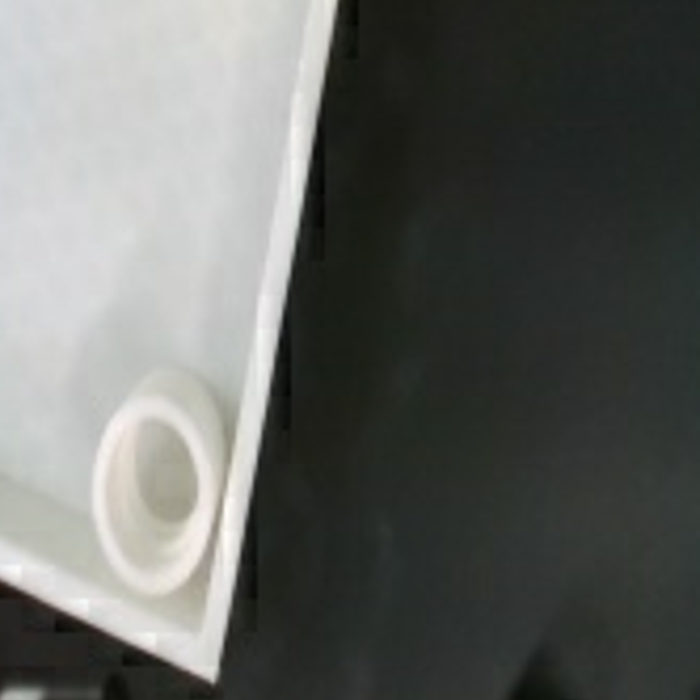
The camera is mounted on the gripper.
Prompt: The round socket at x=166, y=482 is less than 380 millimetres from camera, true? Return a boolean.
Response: True

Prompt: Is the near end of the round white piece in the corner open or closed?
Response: The near end of the round white piece is open.

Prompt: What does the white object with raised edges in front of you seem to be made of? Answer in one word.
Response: Plastic

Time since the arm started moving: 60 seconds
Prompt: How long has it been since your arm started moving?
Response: It has been 60 seconds since my arm started moving.

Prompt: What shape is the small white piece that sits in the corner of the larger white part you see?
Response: A short, hollow cylinder

